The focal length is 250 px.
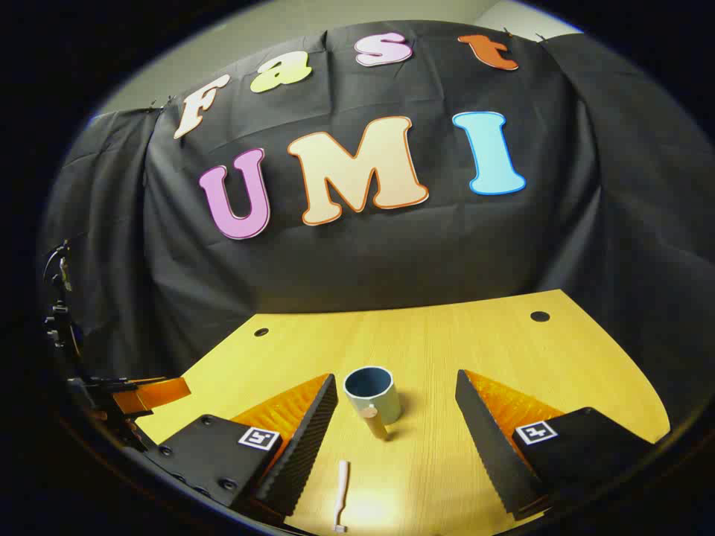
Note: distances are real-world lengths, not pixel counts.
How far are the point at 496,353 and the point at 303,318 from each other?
600 millimetres

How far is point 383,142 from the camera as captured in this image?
22.86 inches

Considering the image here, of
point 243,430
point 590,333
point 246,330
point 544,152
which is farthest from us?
point 246,330

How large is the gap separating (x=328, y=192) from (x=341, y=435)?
0.653 metres

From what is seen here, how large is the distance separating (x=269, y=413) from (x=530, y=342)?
471mm

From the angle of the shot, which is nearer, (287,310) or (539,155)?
(539,155)

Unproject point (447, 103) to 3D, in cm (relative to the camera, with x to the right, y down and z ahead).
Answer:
(23.6, -55.6, 50.7)

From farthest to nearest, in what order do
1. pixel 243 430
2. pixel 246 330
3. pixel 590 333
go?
1. pixel 246 330
2. pixel 590 333
3. pixel 243 430

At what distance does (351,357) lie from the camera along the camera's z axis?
49.9cm

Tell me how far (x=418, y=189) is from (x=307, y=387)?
1.998 ft

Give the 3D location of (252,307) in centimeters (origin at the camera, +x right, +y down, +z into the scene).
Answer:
(-41.0, 16.6, 85.4)

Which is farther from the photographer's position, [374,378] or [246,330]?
[246,330]

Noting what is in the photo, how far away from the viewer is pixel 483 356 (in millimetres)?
378

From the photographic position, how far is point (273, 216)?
2.284 feet

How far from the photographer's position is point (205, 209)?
0.703m

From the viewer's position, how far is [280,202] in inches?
26.68

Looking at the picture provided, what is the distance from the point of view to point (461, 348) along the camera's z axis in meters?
0.423

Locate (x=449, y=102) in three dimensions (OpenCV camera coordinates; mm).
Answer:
(242, -563, 504)

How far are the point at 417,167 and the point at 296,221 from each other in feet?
1.283

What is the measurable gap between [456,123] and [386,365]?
2.410ft

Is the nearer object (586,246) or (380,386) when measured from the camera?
(380,386)

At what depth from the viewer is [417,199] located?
2.004 feet

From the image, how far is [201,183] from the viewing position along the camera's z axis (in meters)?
0.656
